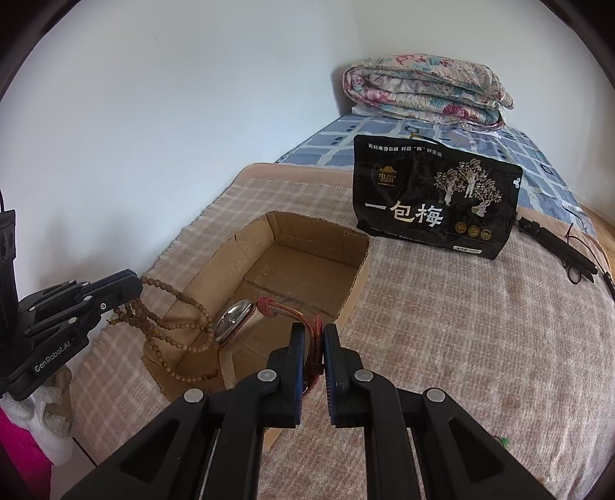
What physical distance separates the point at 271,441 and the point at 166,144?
50.7 centimetres

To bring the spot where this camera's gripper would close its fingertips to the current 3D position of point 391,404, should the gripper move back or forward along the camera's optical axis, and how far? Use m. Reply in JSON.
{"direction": "back", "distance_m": 0.070}

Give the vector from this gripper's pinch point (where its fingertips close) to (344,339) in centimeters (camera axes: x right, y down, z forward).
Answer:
(3.8, 4.3, 12.3)

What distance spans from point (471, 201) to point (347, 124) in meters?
0.765

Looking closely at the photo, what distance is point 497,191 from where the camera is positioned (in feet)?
0.732

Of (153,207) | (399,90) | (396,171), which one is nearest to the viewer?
(396,171)

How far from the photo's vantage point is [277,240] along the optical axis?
0.363 m

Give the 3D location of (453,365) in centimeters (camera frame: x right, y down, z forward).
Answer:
(15.4, 10.5, 20.4)

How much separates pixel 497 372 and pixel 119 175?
2.040 feet

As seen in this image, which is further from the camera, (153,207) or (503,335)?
(153,207)

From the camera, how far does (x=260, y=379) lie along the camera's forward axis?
0.073 metres

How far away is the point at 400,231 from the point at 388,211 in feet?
0.121

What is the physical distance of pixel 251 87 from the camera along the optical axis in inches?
18.79

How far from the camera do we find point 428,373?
20.6 cm

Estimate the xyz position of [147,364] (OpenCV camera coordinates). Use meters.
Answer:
(-0.174, 0.104, 0.194)

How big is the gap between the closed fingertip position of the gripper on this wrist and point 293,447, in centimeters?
15.0

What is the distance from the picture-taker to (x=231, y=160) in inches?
20.65

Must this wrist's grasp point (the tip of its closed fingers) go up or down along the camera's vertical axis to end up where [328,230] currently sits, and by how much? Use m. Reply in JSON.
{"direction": "up", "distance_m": 0.084}

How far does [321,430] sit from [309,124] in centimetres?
89.7

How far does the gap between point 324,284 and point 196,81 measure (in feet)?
1.619

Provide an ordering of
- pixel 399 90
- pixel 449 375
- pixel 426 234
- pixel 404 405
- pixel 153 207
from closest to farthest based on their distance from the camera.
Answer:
pixel 404 405, pixel 449 375, pixel 426 234, pixel 153 207, pixel 399 90

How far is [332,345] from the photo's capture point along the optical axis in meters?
0.094

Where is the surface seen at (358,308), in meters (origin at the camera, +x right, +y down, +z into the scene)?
(0.058, 0.048, 0.276)

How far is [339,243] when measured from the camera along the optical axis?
299 millimetres

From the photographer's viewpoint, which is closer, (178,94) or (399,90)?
(178,94)

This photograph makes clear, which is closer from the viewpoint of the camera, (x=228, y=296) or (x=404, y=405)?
(x=404, y=405)

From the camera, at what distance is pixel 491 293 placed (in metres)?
0.246
